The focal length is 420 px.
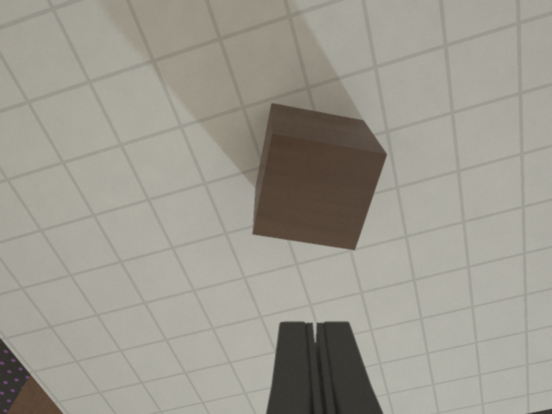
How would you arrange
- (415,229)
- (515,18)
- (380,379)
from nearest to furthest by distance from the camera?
(515,18) → (415,229) → (380,379)

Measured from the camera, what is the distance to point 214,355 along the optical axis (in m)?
0.282

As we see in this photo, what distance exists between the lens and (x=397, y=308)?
0.265 m

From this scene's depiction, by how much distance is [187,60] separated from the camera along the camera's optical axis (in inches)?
7.60

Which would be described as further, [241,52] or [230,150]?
[230,150]

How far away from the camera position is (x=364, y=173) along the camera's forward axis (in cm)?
17.0

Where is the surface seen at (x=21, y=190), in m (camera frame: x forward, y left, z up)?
(0.222, 0.134, 0.009)

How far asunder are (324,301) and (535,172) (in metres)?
0.137

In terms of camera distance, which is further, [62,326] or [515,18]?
[62,326]

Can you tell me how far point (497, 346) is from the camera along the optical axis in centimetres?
28.2

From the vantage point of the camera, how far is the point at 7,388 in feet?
5.381

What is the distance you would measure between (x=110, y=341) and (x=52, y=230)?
3.37 inches

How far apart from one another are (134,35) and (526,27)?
0.573 feet

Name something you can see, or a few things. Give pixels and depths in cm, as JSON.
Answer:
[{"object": "block", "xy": [316, 178], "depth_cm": 17.1}]

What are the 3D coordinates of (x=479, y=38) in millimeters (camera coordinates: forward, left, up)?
(191, -92, 76)

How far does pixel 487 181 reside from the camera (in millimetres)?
224

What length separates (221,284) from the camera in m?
0.254

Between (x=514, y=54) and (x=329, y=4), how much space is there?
0.089m
